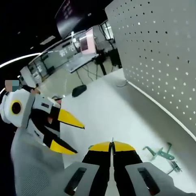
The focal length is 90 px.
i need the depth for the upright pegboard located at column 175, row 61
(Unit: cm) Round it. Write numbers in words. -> eleven centimetres
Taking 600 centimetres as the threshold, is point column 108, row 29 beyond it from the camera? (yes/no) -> no
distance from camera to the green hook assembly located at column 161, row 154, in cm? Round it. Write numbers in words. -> thirteen centimetres
